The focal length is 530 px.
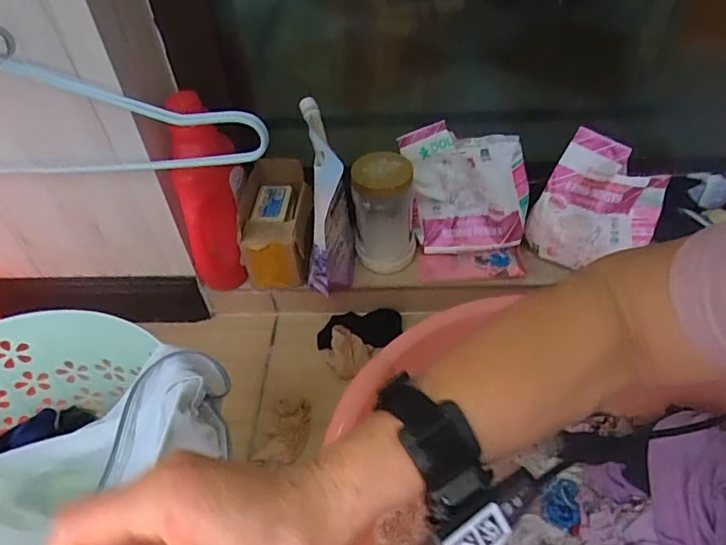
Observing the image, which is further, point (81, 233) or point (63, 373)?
point (81, 233)

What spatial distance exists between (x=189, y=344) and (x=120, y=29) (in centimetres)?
46.7

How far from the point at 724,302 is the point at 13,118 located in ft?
2.489

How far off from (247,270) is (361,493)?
621mm

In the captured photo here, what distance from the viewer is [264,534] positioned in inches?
9.18

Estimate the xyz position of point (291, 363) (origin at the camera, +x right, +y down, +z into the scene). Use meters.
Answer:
(-0.114, 0.146, 0.841)

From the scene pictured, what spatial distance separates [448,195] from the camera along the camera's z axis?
842 millimetres

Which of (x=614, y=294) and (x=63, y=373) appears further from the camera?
(x=63, y=373)

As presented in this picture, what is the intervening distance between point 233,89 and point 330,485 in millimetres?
1058

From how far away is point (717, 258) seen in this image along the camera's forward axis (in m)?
0.253

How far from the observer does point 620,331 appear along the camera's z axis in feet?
0.974

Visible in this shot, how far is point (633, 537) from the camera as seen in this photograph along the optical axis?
19.97 inches

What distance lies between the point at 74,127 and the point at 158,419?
1.384 feet

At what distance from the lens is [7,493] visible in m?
0.450

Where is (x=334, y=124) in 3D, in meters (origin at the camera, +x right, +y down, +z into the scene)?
(-0.071, -0.368, 1.309)

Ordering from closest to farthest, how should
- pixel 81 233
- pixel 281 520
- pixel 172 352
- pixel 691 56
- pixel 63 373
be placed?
pixel 281 520 < pixel 172 352 < pixel 63 373 < pixel 81 233 < pixel 691 56

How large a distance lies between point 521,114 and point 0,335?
3.598 feet

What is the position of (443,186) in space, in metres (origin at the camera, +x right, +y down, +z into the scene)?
(0.129, -0.136, 0.838)

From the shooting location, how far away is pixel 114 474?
46.9 cm

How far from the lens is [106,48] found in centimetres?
59.8

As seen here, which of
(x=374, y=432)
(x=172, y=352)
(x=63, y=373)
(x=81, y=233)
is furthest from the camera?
(x=81, y=233)

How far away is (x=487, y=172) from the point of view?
781 millimetres

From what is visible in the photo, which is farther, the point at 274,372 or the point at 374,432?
the point at 274,372
